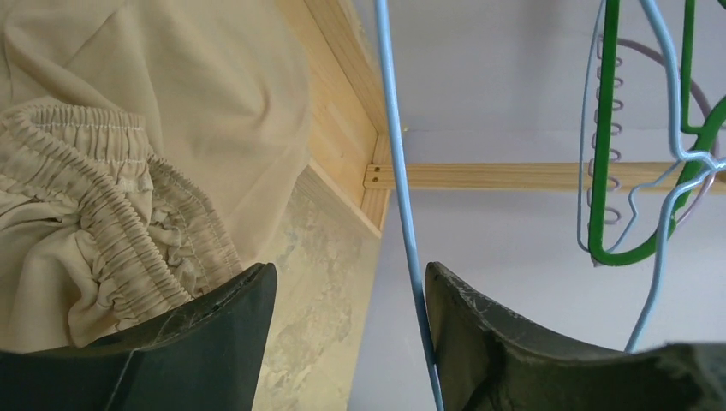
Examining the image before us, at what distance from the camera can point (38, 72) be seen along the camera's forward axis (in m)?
0.210

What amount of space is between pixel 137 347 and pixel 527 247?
0.823m

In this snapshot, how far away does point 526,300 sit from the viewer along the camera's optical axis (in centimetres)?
75.3

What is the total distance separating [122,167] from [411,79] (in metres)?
0.681

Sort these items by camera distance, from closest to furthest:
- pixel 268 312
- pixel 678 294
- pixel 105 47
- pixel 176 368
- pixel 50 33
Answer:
pixel 176 368 < pixel 268 312 < pixel 50 33 < pixel 105 47 < pixel 678 294

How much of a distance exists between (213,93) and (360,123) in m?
0.388

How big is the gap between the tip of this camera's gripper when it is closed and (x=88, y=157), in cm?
13.5

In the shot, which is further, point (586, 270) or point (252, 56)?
point (586, 270)

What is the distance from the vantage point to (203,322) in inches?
3.33

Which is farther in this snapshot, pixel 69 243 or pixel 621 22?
pixel 621 22

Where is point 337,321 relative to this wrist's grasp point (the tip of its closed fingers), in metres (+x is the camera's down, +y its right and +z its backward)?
(0.177, -0.047, -0.512)

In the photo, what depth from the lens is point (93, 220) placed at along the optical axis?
0.599 feet

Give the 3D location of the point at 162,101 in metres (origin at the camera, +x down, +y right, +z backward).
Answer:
(-0.087, -0.167, -0.296)

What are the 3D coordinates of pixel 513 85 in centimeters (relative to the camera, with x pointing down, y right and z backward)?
(-24.9, 29.1, -73.7)

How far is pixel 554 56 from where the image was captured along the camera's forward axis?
0.646 meters

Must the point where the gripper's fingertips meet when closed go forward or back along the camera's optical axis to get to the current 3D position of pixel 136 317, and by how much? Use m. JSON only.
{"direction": "forward", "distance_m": 0.035}

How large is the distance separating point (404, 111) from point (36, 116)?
79.8 centimetres

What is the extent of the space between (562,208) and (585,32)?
14.16 inches

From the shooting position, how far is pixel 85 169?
17.2cm

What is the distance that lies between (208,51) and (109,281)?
19.2cm

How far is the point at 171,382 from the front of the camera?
6.9cm

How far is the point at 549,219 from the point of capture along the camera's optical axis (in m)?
0.796

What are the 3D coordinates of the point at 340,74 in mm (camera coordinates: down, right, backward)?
(-216, -45, -592)

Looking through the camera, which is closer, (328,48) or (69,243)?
(69,243)

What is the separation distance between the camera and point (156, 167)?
24.9cm

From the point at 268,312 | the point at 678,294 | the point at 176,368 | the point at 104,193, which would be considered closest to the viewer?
the point at 176,368

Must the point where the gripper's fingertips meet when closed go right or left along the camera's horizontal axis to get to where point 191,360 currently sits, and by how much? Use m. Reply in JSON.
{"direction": "left", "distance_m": 0.029}
